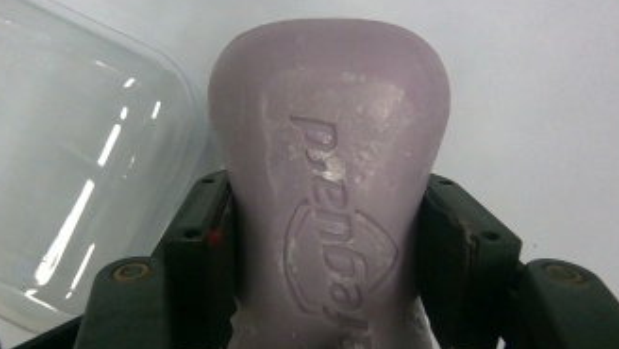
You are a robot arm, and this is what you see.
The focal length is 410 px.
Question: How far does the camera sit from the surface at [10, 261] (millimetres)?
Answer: 138 millimetres

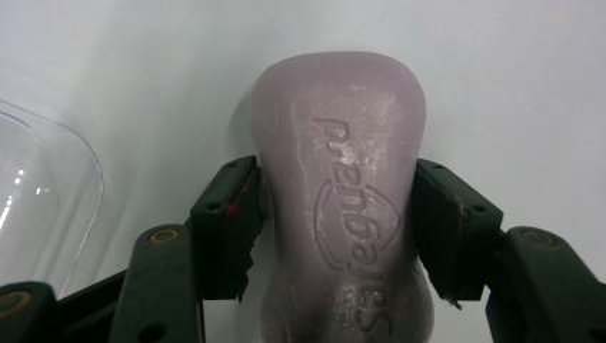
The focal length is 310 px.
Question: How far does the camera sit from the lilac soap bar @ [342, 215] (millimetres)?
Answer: 78 millimetres

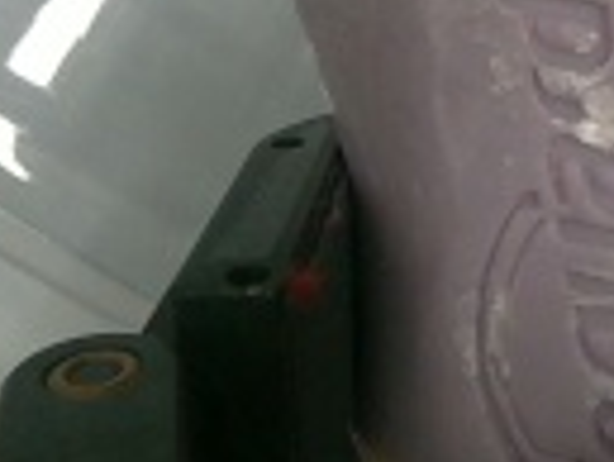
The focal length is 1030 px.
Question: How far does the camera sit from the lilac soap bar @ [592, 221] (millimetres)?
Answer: 76 millimetres

